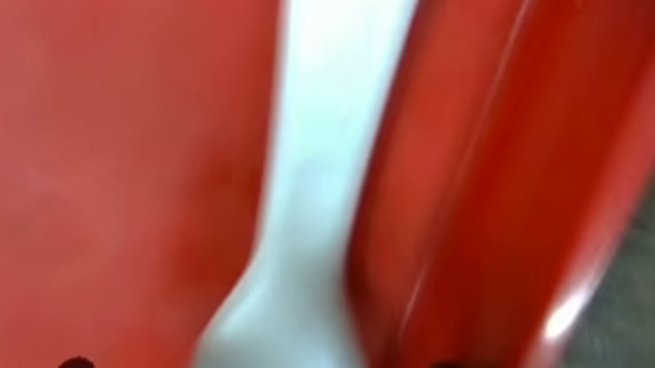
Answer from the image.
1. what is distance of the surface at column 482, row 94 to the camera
9.3 centimeters
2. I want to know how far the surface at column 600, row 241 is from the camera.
10.3 centimeters
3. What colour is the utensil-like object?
White, with a pale bluish tint
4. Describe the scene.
A blurry close-up shows a pale, whitish utensil-like object lying on a glossy red surface that looks like a tray. The object widens towards the bottom of the photo, where it is cut off, so its type is unclear. A raised red edge runs along the right, with a grey-green surface beyond it.
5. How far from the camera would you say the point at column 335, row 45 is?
8.8 centimeters
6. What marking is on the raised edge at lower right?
It has a bright white glare spot from reflected light.
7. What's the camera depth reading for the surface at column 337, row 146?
9.4 centimeters
